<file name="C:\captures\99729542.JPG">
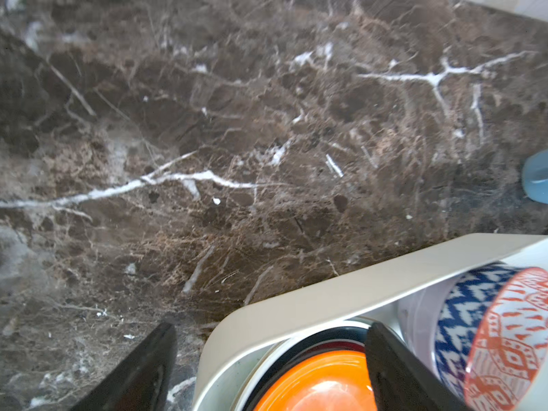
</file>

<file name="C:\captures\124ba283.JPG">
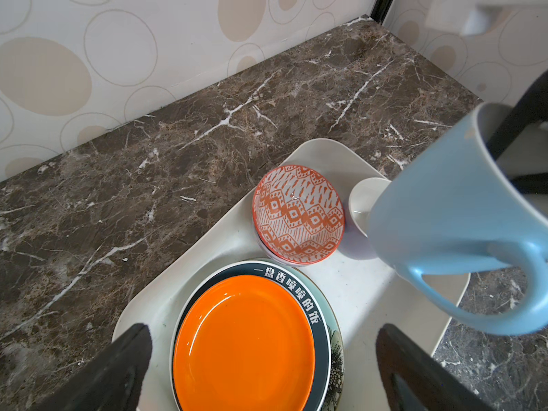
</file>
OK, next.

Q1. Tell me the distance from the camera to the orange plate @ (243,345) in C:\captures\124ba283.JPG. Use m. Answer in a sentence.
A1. The orange plate @ (243,345) in C:\captures\124ba283.JPG sits 0.257 meters from the camera.

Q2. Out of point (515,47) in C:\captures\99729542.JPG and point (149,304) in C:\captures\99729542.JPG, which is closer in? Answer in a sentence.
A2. Out of point (515,47) in C:\captures\99729542.JPG and point (149,304) in C:\captures\99729542.JPG, closest to the camera is point (149,304) in C:\captures\99729542.JPG.

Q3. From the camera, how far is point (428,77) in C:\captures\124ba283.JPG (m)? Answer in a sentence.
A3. By my estimate, point (428,77) in C:\captures\124ba283.JPG is 0.537 meters from the camera.

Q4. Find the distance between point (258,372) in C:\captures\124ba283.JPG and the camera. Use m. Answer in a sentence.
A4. From where the picture was taken, point (258,372) in C:\captures\124ba283.JPG is about 0.251 meters away.

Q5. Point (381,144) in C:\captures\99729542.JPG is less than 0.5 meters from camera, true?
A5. yep

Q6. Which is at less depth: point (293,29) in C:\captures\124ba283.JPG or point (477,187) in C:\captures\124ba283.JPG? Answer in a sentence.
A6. Of point (293,29) in C:\captures\124ba283.JPG and point (477,187) in C:\captures\124ba283.JPG, the shallower in depth is point (477,187) in C:\captures\124ba283.JPG.

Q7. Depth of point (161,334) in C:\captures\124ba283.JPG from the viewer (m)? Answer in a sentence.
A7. The distance between the lens and point (161,334) in C:\captures\124ba283.JPG is 0.283 meters.

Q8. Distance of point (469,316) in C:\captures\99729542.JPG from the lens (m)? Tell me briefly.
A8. Point (469,316) in C:\captures\99729542.JPG is at a depth of 0.160 meters.

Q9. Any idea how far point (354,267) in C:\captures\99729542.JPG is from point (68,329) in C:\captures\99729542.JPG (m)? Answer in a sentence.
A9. From point (354,267) in C:\captures\99729542.JPG to point (68,329) in C:\captures\99729542.JPG it is 0.247 meters.

